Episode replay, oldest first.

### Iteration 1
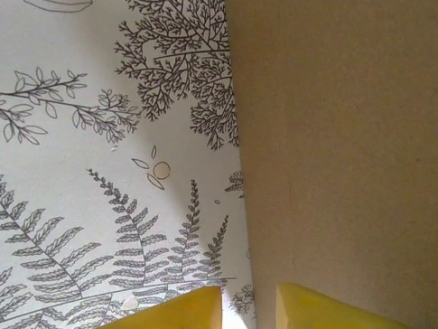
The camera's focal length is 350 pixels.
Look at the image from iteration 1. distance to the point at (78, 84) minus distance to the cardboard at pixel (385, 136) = 3.2 centimeters
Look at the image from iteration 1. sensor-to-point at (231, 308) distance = 18.6 centimeters

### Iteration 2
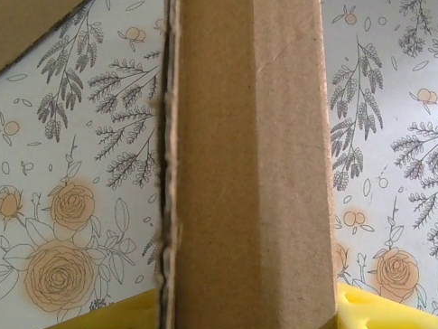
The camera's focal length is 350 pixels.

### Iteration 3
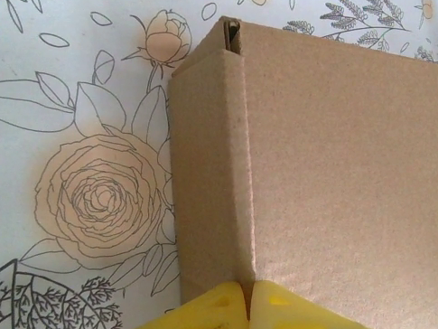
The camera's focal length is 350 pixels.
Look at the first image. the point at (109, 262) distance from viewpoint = 13.9 centimeters
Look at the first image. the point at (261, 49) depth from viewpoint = 13.1 centimeters
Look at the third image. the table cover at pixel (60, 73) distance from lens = 10.5 centimeters
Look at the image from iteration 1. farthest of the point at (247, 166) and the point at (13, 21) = the point at (247, 166)
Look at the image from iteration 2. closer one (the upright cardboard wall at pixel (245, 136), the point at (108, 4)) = the upright cardboard wall at pixel (245, 136)
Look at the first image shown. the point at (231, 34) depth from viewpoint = 14.6 centimeters
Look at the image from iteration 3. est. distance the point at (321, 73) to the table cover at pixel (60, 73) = 7.7 centimeters
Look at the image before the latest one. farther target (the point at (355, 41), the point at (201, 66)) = the point at (355, 41)
